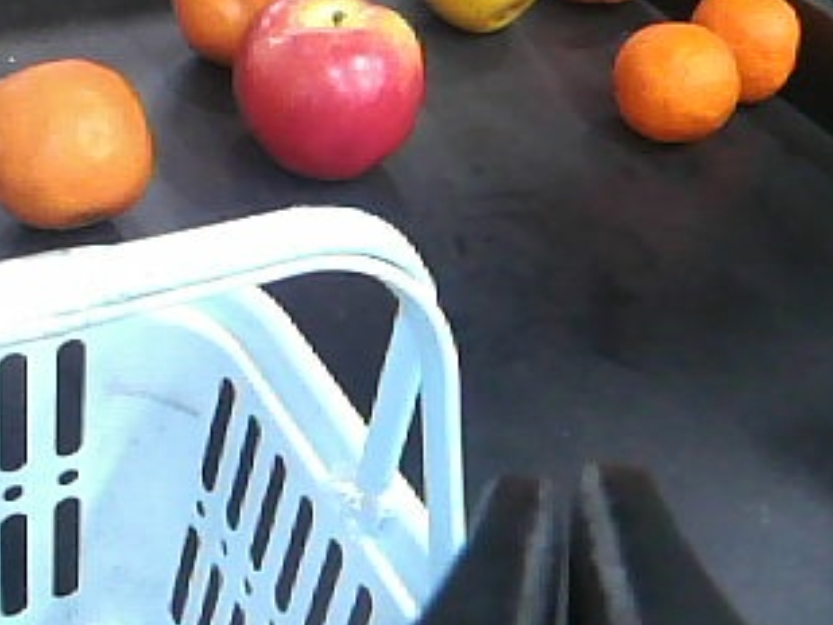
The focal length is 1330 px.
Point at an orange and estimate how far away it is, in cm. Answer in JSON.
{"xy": [63, 125], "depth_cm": 57.5}
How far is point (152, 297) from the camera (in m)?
0.251
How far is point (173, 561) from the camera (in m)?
0.443
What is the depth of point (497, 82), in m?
0.822
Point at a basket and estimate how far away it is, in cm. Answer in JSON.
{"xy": [74, 521], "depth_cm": 43.3}
